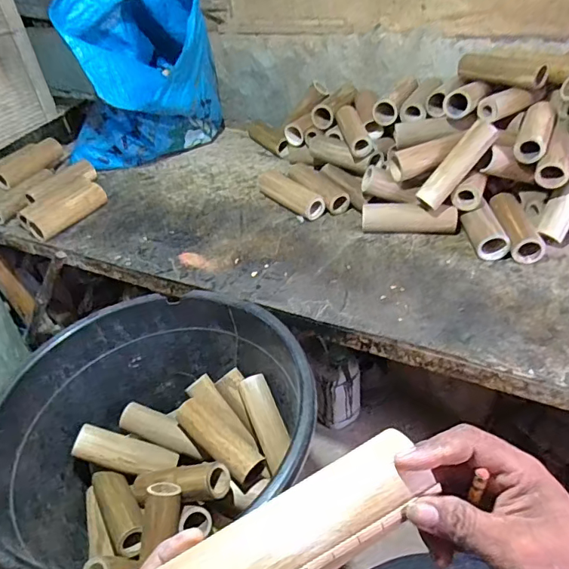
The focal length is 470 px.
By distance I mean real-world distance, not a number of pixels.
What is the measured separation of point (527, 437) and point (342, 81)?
38.37 inches

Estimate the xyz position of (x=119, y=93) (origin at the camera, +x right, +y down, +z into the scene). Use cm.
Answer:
(-36.1, -41.8, 103.2)

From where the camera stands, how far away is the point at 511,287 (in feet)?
2.649

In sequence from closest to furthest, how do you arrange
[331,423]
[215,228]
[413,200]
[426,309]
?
[426,309], [413,200], [215,228], [331,423]

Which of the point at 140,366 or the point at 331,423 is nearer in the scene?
the point at 140,366

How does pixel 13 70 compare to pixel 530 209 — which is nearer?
pixel 530 209

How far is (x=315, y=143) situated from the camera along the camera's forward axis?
1.156 metres

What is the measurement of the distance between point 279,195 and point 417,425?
68.9 centimetres

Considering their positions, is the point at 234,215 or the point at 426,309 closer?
the point at 426,309

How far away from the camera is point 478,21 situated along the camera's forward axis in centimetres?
106.4

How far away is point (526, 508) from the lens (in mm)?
268

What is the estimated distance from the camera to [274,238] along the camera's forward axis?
3.219 ft

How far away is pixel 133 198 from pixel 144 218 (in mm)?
104

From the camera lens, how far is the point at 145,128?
4.050ft

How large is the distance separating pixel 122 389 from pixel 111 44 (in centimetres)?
79.8

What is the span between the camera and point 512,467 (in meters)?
0.276

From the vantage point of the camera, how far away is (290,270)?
35.20 inches

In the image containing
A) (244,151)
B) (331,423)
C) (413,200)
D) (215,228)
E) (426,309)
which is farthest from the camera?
(244,151)

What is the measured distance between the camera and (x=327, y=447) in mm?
1197

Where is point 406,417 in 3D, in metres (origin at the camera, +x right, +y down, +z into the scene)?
(0.316, 0.345, 1.223)

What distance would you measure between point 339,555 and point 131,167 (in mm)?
1210

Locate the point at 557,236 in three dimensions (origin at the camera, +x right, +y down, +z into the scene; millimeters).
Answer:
(505, -89, 873)

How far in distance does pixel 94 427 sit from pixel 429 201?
0.754 meters
